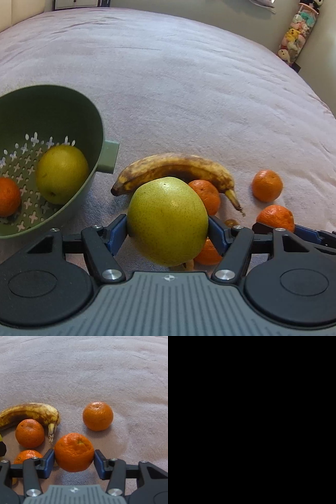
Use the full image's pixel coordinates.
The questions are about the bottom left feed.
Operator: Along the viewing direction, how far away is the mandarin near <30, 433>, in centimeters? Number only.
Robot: 19.6
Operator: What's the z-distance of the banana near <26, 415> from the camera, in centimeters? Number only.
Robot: 22.6
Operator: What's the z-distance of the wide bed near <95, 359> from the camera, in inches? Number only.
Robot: 14.1
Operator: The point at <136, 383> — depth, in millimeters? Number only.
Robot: 292
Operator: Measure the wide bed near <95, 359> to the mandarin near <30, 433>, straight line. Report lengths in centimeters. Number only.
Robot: 27.2
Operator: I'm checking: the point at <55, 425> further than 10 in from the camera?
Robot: No.
